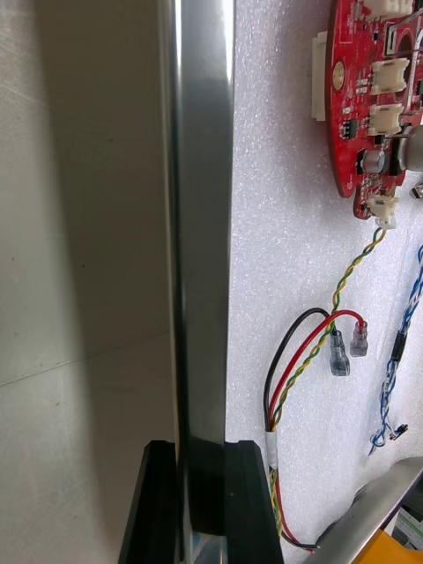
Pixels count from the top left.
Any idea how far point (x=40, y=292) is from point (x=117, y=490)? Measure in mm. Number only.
94
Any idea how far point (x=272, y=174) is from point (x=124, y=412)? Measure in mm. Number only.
118
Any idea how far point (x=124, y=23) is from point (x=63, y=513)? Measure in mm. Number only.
160
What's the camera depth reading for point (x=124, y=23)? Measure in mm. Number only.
89
